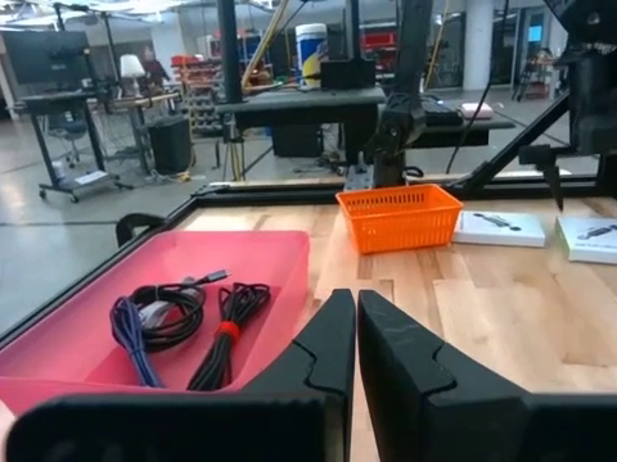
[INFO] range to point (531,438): 4 cm
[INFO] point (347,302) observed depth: 10 cm
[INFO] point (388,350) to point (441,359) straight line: 1 cm
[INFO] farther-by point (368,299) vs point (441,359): 3 cm
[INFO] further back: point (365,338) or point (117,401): point (365,338)
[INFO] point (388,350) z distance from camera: 7 cm
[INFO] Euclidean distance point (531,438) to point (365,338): 5 cm
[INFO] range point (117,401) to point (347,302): 7 cm
